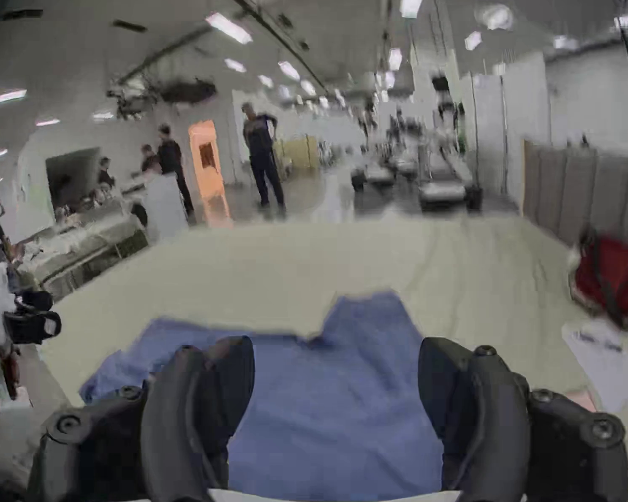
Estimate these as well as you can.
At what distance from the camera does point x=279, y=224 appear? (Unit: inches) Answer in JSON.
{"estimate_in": 49.0}
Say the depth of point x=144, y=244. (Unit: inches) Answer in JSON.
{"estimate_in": 78.4}
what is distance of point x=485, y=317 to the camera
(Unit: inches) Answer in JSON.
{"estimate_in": 16.0}
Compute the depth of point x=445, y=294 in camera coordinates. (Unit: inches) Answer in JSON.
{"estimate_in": 20.0}
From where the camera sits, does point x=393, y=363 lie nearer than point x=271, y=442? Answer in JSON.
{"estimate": false}
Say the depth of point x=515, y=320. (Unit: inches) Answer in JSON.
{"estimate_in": 14.5}
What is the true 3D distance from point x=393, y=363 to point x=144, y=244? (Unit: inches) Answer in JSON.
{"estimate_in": 96.2}
